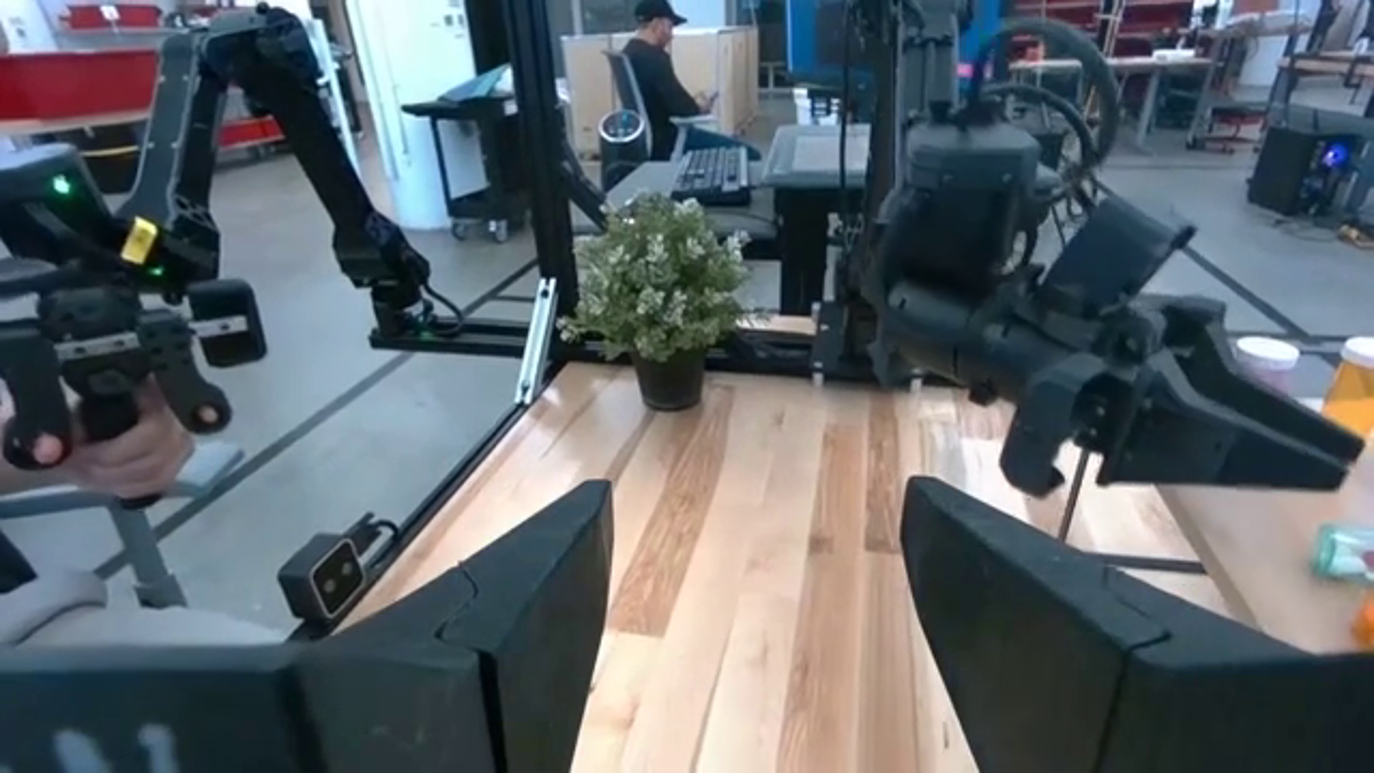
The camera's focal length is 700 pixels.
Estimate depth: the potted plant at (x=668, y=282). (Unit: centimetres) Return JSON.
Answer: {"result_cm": 64.3}
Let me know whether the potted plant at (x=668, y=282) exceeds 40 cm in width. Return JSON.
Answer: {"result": false}
